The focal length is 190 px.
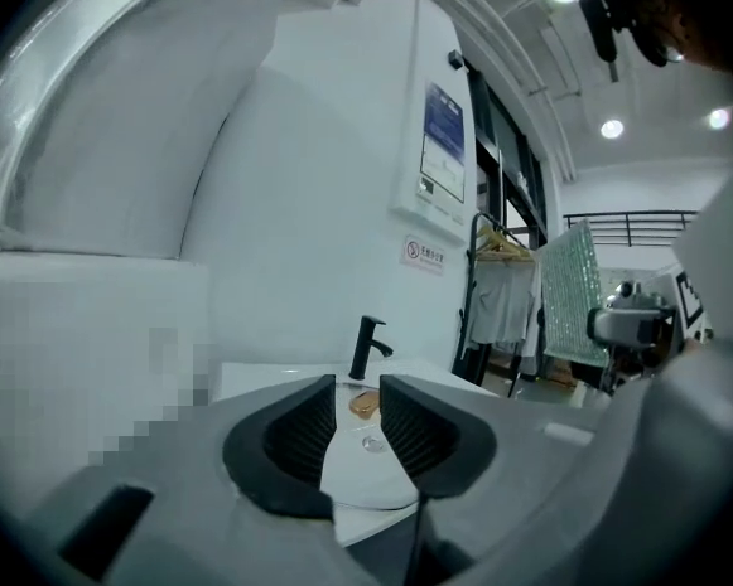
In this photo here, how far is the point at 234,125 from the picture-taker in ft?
1.089

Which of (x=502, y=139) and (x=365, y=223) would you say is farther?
(x=502, y=139)

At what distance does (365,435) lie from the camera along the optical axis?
0.324 meters

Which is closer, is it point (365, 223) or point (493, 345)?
point (365, 223)

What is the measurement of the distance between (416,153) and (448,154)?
0.731 feet

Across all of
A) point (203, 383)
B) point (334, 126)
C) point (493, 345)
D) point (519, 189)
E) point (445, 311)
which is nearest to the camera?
point (203, 383)

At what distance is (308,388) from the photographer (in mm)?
97

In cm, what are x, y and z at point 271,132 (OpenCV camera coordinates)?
(-26.1, -44.6, 39.4)

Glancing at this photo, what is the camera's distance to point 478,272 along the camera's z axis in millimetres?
1200

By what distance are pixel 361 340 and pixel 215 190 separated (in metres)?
0.536

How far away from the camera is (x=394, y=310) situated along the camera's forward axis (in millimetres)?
681

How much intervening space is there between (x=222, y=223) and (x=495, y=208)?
2.208 meters

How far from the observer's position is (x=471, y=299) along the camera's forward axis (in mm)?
864

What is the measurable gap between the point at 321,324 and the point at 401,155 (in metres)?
0.687

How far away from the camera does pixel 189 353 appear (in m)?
0.352

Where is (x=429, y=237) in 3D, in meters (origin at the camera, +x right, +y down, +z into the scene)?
(0.263, -0.229, 0.750)

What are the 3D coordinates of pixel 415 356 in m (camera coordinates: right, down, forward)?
(0.202, 0.260, 0.753)

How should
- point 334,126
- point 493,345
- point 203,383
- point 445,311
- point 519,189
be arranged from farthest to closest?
point 519,189, point 493,345, point 445,311, point 334,126, point 203,383

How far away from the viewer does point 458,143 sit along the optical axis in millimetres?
758

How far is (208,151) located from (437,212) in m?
0.761

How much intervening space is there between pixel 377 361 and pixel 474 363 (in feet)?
4.595

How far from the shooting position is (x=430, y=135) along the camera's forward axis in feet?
2.160

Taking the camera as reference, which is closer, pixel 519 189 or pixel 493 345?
pixel 493 345
